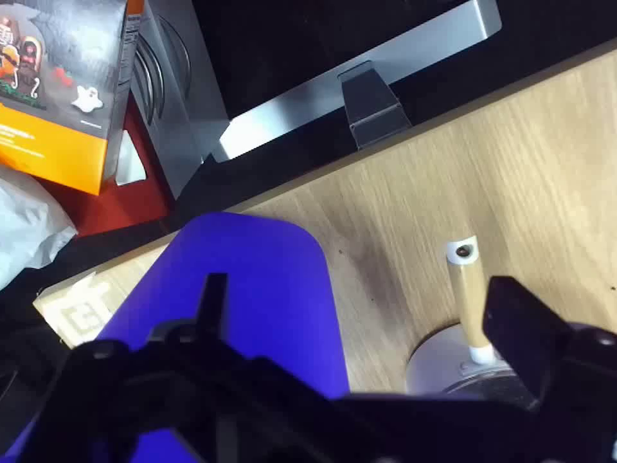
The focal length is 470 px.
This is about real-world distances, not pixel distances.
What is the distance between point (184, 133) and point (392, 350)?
52.7 centimetres

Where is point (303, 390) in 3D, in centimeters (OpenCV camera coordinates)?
(-0.1, 3.0, 8.9)

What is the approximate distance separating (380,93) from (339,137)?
1.281 feet

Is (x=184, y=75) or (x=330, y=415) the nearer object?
(x=330, y=415)

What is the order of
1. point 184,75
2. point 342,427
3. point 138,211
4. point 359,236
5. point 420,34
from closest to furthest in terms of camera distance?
1. point 342,427
2. point 359,236
3. point 138,211
4. point 184,75
5. point 420,34

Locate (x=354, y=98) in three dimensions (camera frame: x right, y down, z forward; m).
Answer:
(0.082, -0.243, 0.870)

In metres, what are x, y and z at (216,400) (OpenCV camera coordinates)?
(-0.018, 0.034, 0.093)

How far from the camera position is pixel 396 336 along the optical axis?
53.8cm

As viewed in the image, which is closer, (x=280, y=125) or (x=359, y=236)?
(x=359, y=236)

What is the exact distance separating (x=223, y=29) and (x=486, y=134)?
0.837 meters

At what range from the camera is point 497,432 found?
0.293 feet

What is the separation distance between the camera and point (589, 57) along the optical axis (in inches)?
16.11

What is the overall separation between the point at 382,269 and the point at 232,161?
0.817m

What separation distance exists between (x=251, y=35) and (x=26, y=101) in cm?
64.1

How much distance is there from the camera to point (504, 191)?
1.498 ft

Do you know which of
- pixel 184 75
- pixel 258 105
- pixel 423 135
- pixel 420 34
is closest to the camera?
pixel 423 135

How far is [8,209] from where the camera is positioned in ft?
1.930

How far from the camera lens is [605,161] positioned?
44.1 centimetres

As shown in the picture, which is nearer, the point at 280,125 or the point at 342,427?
the point at 342,427

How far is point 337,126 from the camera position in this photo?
1.181 meters

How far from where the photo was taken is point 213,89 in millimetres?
1090

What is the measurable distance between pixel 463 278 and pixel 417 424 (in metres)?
0.320

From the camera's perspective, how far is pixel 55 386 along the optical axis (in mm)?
92
